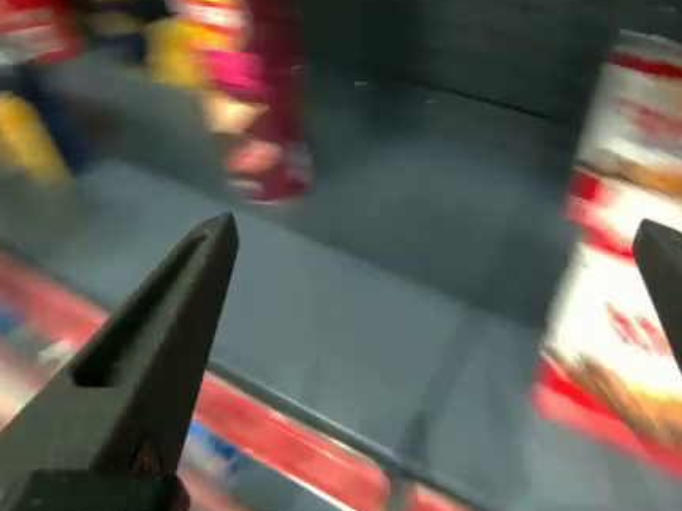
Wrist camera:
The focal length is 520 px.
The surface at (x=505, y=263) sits 363 mm from the camera.
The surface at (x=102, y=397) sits 77 mm from the camera.
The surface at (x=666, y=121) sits 327 mm from the camera.
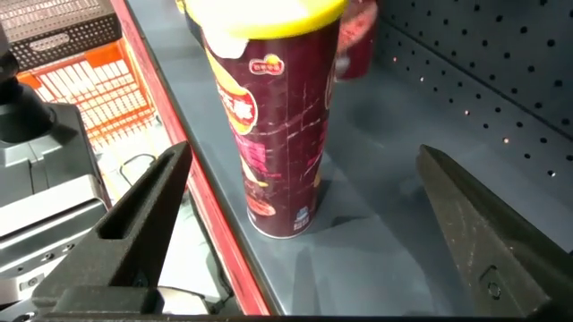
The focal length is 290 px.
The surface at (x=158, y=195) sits 90 mm from the camera.
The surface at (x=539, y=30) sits 256 mm from the camera.
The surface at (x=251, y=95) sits 138 mm from the camera.
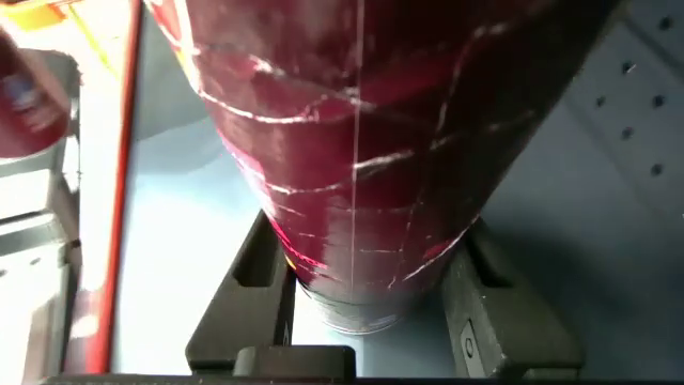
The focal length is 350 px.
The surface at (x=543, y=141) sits 219 mm from the camera.
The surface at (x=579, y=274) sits 179 mm from the camera.
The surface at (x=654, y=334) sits 163 mm from the camera.
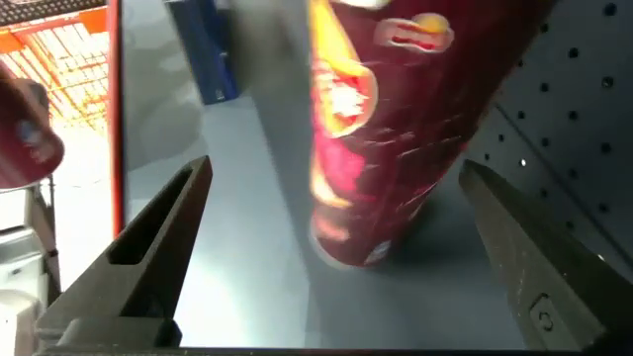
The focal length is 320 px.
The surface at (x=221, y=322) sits 218 mm from the camera.
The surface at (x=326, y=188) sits 157 mm from the camera.
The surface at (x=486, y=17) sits 72 mm from the camera.
